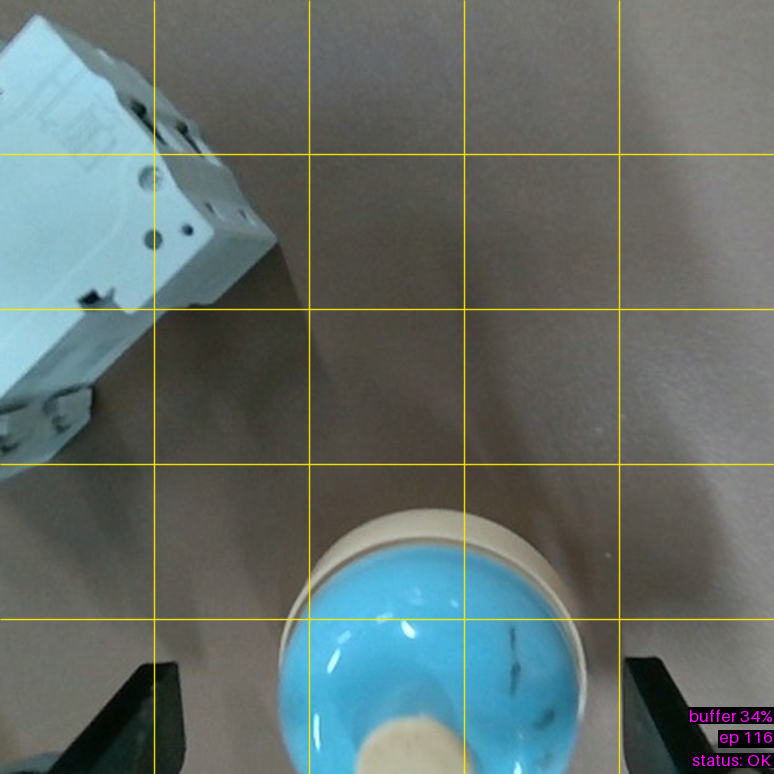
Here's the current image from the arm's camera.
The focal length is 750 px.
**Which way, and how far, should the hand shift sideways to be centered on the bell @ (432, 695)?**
right: 0.7 cm

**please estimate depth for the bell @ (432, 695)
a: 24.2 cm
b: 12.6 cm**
b

